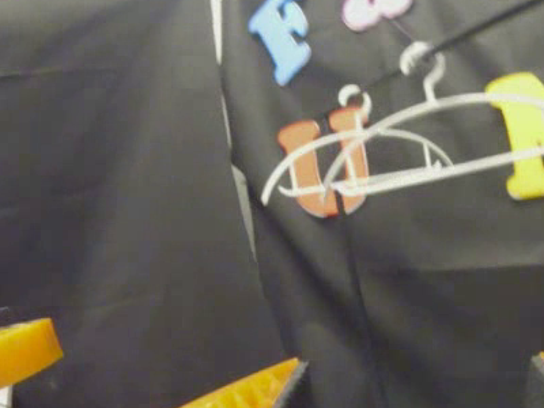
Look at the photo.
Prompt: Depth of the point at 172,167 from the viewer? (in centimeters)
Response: 121.9cm

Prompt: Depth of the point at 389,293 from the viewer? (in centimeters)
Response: 110.7cm

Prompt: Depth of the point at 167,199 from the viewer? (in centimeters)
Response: 121.3cm

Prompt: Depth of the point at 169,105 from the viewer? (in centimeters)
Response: 120.2cm

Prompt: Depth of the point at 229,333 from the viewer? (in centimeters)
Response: 129.6cm

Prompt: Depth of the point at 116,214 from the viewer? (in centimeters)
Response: 119.8cm

